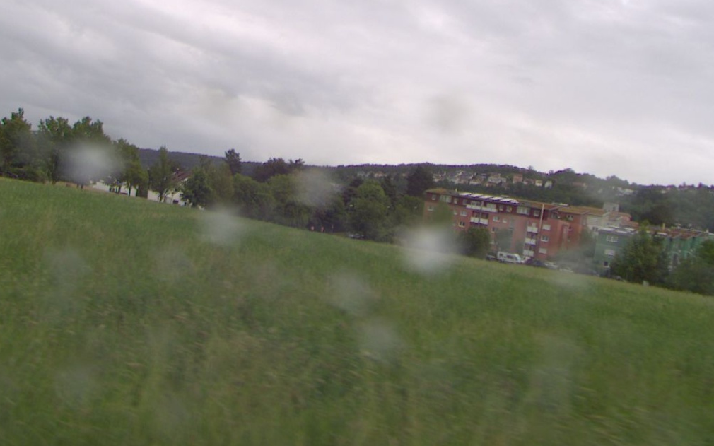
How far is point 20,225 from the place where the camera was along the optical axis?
10674mm

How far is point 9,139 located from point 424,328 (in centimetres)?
7682

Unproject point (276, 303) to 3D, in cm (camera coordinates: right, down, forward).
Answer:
(-82, 77, 696)

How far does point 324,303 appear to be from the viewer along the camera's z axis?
8.34 m

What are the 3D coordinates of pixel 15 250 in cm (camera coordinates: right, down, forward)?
(-393, 32, 758)

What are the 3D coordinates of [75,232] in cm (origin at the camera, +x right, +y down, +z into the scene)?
(-431, 16, 1020)

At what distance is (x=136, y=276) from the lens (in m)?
7.91

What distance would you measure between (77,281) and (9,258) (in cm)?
155

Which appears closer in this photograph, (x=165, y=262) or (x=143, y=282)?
(x=143, y=282)

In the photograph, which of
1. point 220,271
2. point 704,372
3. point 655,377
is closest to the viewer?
point 655,377

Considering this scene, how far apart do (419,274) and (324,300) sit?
413 inches

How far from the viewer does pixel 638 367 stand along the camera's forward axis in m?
7.79

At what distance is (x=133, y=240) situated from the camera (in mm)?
11470

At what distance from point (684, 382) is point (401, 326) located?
2.67m

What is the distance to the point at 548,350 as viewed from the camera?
22.7 feet

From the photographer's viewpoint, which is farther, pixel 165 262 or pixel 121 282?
pixel 165 262

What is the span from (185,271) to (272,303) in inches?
105

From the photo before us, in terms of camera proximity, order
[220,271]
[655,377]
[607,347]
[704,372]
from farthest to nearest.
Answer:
[220,271] > [607,347] > [704,372] > [655,377]

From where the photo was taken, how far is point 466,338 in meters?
7.65

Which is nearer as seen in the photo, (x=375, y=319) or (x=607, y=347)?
(x=375, y=319)

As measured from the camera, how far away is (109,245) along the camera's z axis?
1020cm

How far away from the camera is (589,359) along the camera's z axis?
7.76m

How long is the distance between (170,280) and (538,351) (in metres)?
3.80
